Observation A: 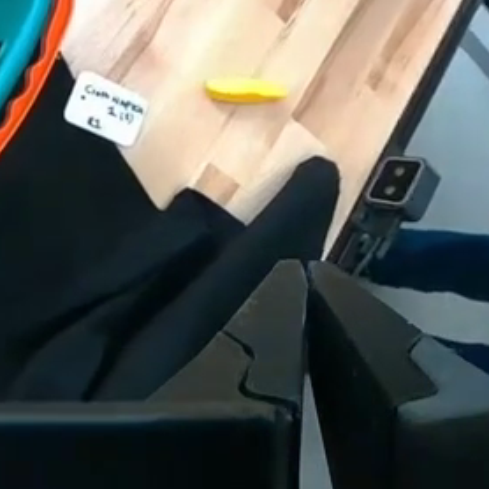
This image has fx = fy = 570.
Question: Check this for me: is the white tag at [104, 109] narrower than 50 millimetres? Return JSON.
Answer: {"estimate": true}

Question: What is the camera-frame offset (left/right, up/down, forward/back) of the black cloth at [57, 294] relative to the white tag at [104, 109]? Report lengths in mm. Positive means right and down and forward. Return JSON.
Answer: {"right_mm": -23, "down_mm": 118, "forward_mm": -24}

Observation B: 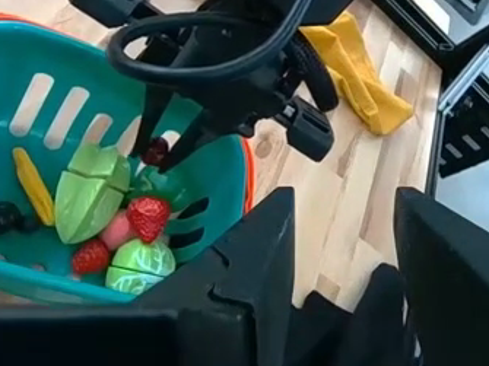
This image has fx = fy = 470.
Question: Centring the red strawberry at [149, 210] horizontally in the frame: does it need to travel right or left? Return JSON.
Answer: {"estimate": "right"}

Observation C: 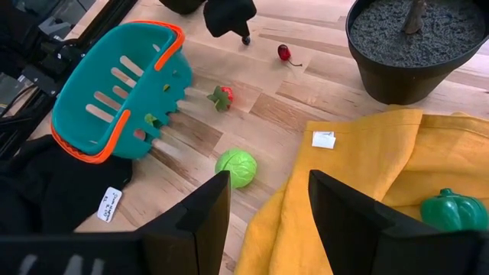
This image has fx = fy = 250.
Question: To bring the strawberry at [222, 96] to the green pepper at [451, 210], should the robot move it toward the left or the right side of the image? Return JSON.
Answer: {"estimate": "right"}

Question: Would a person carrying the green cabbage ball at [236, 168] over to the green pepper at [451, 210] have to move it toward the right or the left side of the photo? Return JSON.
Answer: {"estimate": "right"}

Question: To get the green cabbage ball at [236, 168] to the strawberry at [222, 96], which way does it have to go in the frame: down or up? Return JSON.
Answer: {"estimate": "up"}

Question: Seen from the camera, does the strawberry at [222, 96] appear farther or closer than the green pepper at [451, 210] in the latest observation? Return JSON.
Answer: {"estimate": "farther"}

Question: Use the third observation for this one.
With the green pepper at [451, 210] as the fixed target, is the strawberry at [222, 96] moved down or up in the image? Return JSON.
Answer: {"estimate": "down"}

